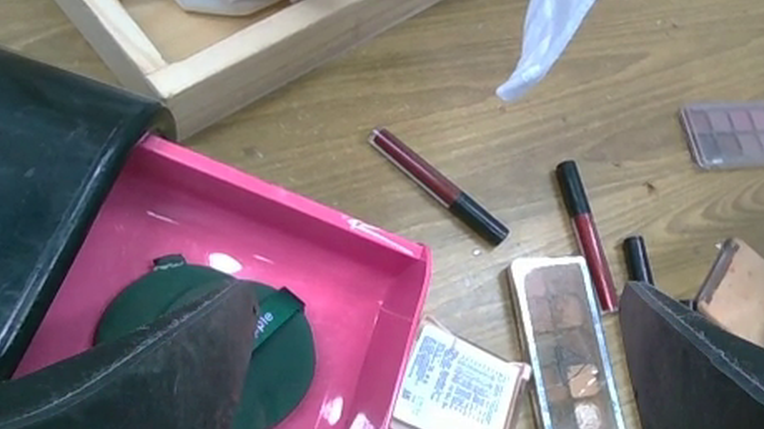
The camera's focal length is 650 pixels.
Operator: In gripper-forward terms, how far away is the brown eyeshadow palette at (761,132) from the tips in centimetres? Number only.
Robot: 29.4
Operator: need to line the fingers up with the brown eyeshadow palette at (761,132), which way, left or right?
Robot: right
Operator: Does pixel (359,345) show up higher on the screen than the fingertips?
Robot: no
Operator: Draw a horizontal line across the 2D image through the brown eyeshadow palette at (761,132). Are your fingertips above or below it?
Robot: below
